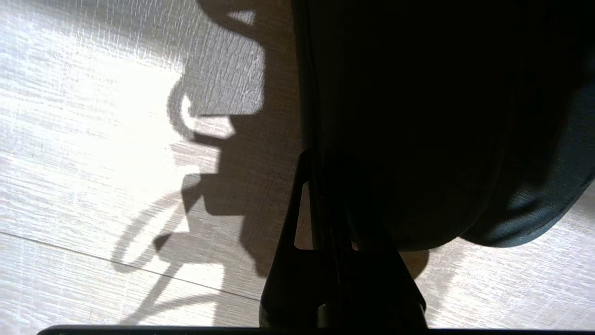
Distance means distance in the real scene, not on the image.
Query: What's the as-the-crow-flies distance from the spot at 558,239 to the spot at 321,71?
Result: 15.0 centimetres
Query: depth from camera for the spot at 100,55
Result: 11.0 centimetres
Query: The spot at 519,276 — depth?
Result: 16.1 centimetres
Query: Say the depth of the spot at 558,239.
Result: 15.2 centimetres
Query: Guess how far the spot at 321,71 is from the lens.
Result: 11.8 centimetres
